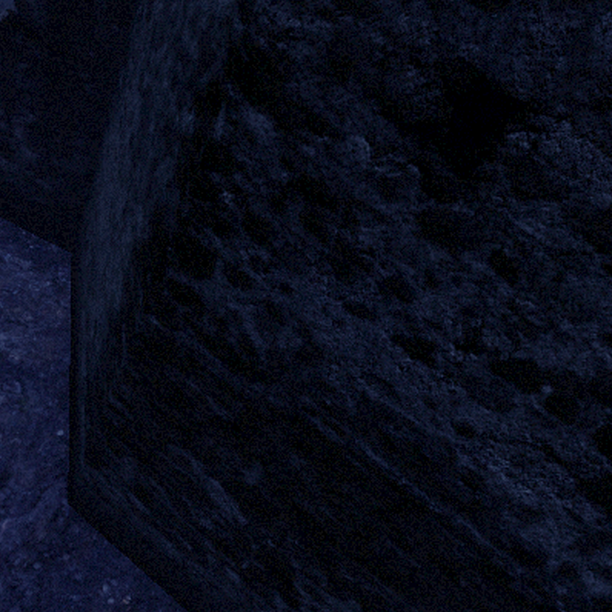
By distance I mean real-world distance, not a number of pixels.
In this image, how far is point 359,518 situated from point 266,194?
170 centimetres

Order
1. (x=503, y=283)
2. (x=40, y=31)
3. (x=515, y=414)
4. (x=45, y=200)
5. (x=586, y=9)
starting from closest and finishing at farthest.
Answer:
(x=586, y=9)
(x=503, y=283)
(x=515, y=414)
(x=40, y=31)
(x=45, y=200)

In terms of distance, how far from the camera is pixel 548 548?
2.19 metres

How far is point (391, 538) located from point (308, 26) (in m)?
2.36

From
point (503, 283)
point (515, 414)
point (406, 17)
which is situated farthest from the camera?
point (515, 414)

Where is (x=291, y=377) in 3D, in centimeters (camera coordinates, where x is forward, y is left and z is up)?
(241, 7, -33)

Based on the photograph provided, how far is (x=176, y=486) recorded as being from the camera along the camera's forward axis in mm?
3220

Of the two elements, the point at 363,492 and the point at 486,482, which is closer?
the point at 486,482

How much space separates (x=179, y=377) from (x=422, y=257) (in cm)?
157

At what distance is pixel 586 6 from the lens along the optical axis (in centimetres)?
135

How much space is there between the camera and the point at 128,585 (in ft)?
12.5

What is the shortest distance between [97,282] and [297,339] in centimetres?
244

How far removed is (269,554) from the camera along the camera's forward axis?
308 cm

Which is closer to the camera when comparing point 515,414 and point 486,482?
point 515,414

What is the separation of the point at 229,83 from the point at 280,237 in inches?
26.3

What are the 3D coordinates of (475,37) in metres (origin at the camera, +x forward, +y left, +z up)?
(1.49, -0.54, 0.85)

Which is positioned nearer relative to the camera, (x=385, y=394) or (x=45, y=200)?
(x=385, y=394)

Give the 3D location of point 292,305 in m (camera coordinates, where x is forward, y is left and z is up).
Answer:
(2.23, 0.06, 0.01)

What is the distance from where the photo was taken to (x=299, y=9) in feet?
5.50

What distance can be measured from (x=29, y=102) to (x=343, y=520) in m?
4.87

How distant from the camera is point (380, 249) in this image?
193 centimetres

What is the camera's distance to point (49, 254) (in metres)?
5.64

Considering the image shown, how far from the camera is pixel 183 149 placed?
2384 mm
